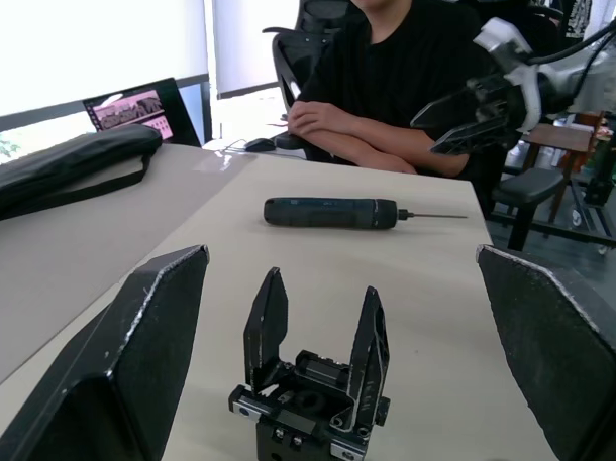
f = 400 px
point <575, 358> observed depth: 6.6 cm
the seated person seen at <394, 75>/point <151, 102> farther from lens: point <151, 102>
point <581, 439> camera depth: 6.5 cm
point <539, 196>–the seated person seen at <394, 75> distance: 42.6 cm
